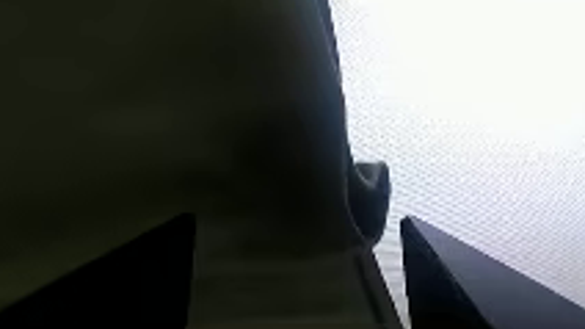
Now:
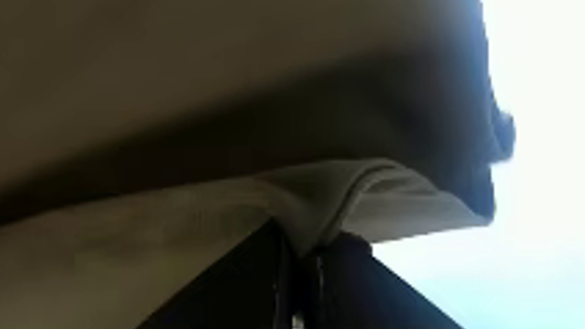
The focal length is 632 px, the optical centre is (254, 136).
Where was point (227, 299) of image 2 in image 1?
on the gripper
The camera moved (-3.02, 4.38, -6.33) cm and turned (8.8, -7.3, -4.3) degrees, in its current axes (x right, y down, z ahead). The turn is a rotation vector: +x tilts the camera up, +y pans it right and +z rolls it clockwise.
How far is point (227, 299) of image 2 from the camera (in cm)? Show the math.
In image 1: it moves with the camera, so can't triangulate
Estimated depth ≈ 11.0 cm
